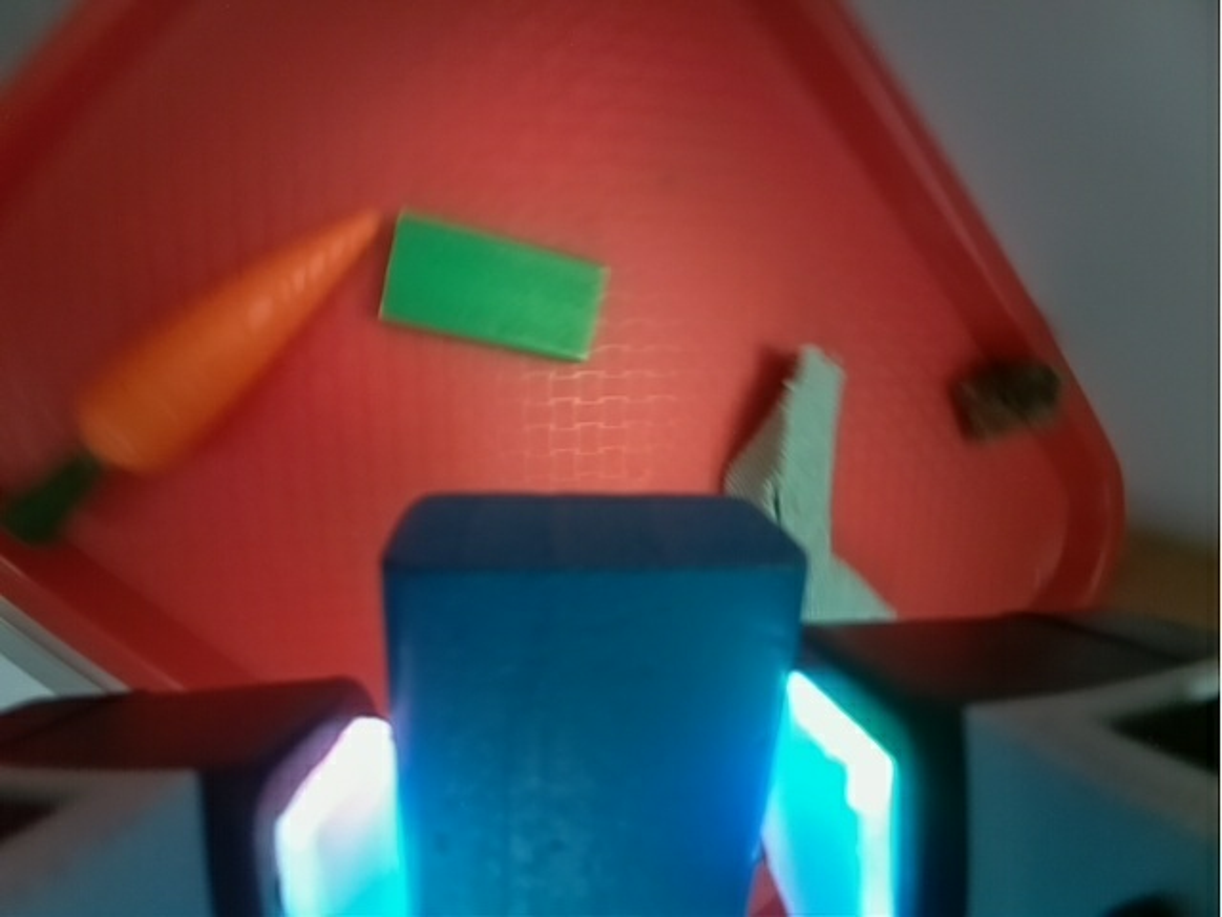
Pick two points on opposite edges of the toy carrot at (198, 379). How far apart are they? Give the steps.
Actual span ≈ 2.6 cm
Endpoints: (153, 329), (227, 411)
Apparent span = √((227 - 153)² + (411 - 329)²) = 110 px
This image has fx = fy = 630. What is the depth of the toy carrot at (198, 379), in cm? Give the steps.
Distance from the camera = focal length · actual span / apparent span = 630 · 2.6 / 110 = 14.9 cm
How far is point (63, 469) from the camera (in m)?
0.160
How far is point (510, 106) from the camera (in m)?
0.166
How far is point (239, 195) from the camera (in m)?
0.156
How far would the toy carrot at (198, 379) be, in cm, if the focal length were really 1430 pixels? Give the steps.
Distance from the camera = focal length · actual span / apparent span = 1430 · 2.6 / 110 = 33.8 cm
